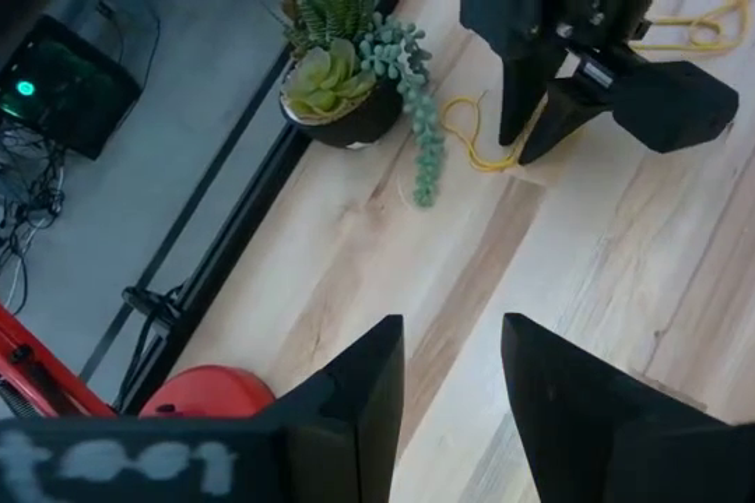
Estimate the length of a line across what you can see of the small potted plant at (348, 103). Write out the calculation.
Physical size ≈ 11.3 cm
Opposite edges: (281, 103), (434, 103)
Size in the image = 434 - 281 = 153 px
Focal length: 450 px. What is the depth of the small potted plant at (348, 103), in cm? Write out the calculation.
Distance = focal length * physical size / size in the image = 450 * 11.3 / 153 = 33.2 cm
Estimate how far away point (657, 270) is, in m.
0.261
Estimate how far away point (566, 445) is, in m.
0.072
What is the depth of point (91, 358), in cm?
180.3
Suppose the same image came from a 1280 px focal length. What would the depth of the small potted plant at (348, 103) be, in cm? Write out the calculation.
Distance = focal length * physical size / size in the image = 1280 * 11.3 / 153 = 94.5 cm
